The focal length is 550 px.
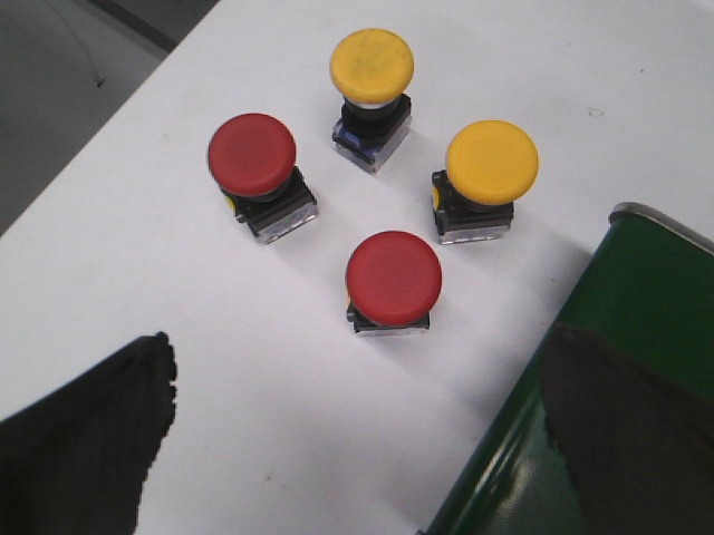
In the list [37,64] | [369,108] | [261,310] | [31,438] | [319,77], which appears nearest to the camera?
[31,438]

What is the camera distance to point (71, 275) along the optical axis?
0.978 feet

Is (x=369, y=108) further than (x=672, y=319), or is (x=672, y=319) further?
(x=369, y=108)

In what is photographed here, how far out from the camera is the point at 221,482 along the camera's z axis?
26.5 cm

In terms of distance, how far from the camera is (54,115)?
1.20m

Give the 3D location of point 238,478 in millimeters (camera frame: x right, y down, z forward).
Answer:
(-58, 113, 265)

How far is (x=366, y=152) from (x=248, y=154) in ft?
0.26

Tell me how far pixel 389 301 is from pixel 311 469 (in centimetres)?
10.7

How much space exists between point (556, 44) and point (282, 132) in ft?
0.63

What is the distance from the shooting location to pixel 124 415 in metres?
0.09

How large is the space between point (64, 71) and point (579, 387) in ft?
4.57

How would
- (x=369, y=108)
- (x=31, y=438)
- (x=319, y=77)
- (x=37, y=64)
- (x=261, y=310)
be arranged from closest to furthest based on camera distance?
(x=31, y=438)
(x=369, y=108)
(x=261, y=310)
(x=319, y=77)
(x=37, y=64)

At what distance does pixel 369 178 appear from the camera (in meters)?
0.31

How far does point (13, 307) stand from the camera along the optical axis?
29.4cm

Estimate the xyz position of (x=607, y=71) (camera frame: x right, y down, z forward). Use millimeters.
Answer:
(146, -100, 324)

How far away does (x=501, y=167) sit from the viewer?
0.746ft

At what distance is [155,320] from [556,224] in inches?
8.63

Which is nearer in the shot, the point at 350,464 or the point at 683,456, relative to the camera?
the point at 683,456

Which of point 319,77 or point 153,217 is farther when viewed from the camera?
point 319,77

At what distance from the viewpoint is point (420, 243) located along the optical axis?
0.22m

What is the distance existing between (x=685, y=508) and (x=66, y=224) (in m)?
0.32

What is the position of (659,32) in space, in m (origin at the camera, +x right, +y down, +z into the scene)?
(0.181, -0.126, 0.331)

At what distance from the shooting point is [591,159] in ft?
1.01
